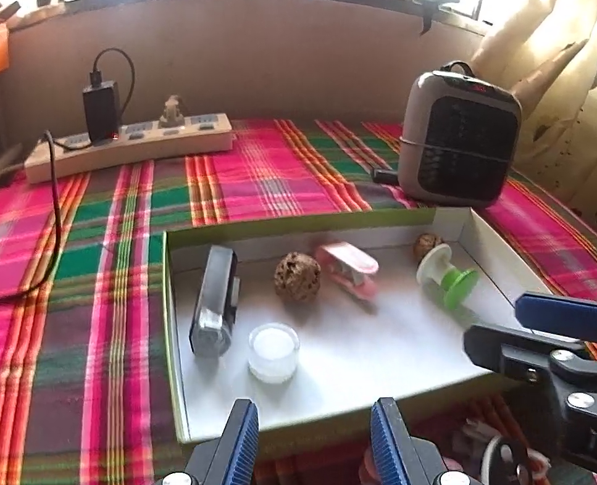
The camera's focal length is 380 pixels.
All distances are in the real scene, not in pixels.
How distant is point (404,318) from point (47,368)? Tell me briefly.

I get 22 cm.

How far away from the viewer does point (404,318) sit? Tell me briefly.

Roughly 23 cm from the viewpoint.

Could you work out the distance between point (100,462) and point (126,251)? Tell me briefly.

Just about 16 cm.

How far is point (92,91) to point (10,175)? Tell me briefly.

About 16 cm, straight-line.

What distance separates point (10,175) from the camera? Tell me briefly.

Around 39 cm.

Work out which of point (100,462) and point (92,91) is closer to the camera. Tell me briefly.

Point (100,462) sits closer.

